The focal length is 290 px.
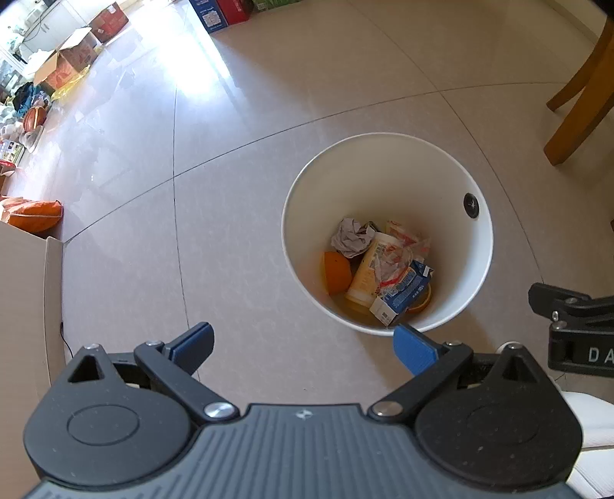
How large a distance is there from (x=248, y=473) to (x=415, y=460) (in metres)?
0.032

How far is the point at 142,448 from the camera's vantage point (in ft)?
0.137

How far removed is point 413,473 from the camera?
39 millimetres

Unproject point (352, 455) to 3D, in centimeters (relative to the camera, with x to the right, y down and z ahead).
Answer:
(0.9, 3.9, 4.7)

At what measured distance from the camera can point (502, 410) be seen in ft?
0.167

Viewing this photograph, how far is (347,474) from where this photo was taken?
4.1cm

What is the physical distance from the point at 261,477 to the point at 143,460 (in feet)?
0.079

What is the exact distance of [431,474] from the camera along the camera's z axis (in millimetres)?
38

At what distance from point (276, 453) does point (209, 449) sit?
0.045 feet

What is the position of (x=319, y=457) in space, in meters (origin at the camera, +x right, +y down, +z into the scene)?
(0.002, 0.039, 0.046)

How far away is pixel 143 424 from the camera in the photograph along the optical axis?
49 millimetres

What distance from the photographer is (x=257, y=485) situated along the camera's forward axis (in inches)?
1.50

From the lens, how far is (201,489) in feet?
0.115

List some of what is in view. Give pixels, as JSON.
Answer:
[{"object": "orange bag", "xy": [34, 214]}, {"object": "white round bin", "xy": [302, 203]}, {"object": "pale yellow tub", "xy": [370, 270]}, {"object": "basketball", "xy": [35, 116]}, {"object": "clear plastic wrapper", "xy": [403, 250]}, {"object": "blue carton", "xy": [403, 293]}]

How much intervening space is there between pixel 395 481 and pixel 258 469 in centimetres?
2.6
